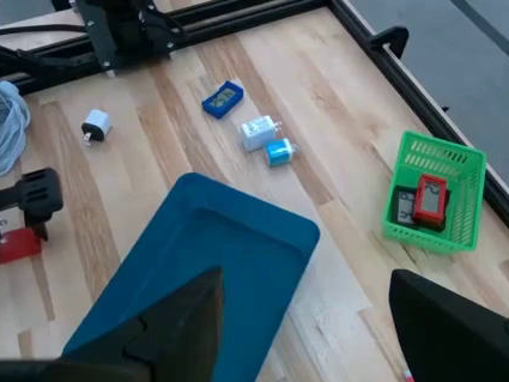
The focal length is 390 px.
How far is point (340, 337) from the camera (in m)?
0.46
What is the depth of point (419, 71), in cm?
192.5
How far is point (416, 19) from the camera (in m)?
2.11
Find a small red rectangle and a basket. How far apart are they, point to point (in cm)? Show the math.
Small red rectangle: pixel (432, 185), depth ≈ 52.1 cm
Basket: pixel (432, 156), depth ≈ 54.5 cm
Offset in the image plane ≈ 4.4 cm
Depth offset = 54.5 - 52.1 = 2.4 cm
Straight-line distance = √(offset in the image plane² + depth offset²) = √(4.4² + 2.4²) = 5.0 cm
